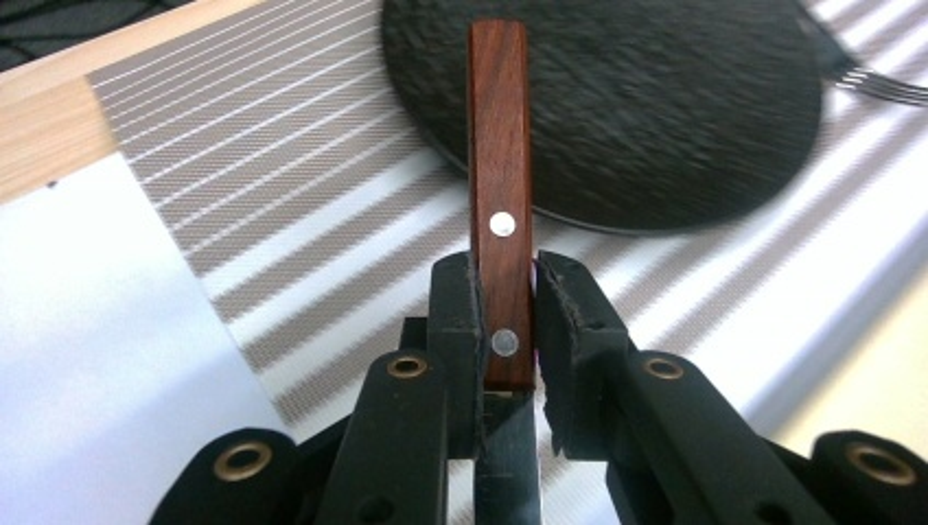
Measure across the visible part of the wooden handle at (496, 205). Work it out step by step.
True size ≈ 1.2 cm
Endpoints: (470, 206), (527, 205)
Size in pixels = √((527 - 470)² + (206 - 205)²) = 57 px
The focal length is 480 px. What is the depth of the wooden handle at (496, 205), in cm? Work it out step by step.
Distance from the camera = focal length × true size / size in pixels = 480 × 1.2 / 57 = 10.1 cm
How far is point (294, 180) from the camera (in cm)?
20.0
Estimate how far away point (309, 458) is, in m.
0.06
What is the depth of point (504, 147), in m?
0.10
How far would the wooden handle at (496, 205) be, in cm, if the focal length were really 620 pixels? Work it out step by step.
Distance from the camera = focal length × true size / size in pixels = 620 × 1.2 / 57 = 13.1 cm
